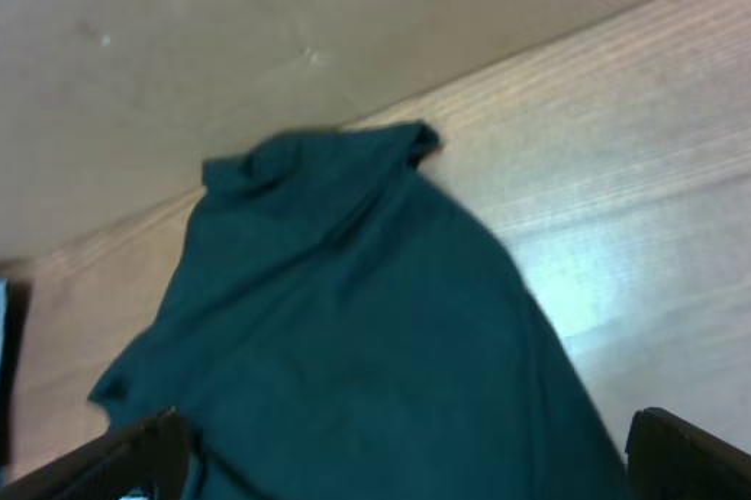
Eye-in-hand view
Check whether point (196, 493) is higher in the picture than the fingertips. no
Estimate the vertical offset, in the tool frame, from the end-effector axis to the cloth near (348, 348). 189 mm down
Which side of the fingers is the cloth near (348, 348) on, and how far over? 57 mm left
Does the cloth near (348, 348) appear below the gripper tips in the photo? no
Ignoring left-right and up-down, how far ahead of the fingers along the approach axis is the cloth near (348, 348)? 295 mm
